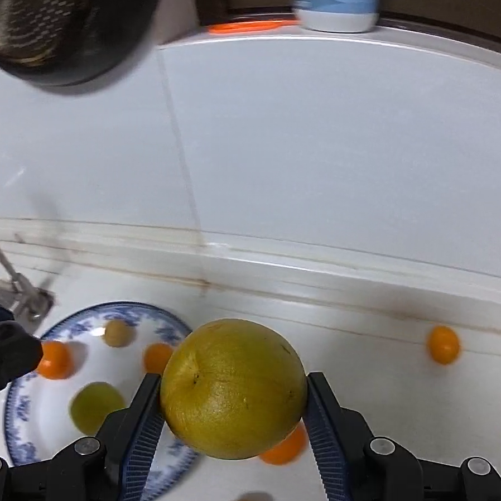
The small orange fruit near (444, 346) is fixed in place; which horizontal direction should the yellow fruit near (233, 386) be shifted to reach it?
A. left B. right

B.

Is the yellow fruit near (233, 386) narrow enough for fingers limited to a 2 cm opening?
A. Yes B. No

B.

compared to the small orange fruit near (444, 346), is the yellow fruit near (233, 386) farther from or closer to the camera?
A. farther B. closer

B.

